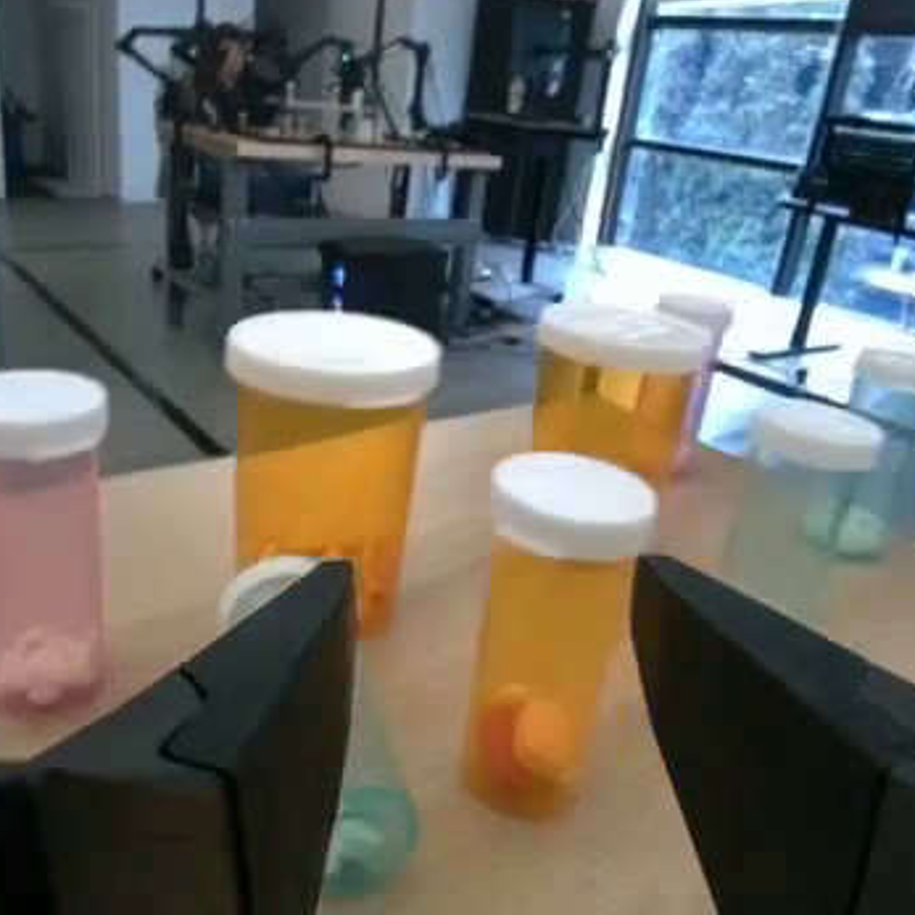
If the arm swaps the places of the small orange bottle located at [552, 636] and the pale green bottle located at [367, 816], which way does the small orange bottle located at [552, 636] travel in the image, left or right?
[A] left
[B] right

A

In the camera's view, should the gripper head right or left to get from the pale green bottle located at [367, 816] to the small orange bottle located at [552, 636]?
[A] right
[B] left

A

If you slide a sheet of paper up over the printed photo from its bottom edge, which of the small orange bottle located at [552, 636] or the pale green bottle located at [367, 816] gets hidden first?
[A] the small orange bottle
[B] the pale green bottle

B

